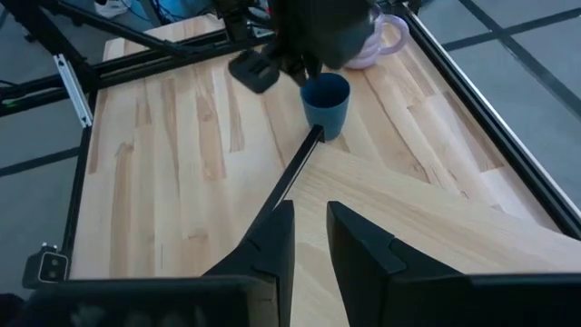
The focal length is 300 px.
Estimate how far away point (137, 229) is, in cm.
49.0
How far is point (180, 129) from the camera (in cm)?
59.4
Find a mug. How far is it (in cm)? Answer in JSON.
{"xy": [374, 50], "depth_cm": 58.0}
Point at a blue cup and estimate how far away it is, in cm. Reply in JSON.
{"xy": [325, 91], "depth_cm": 49.3}
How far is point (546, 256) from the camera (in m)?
0.267
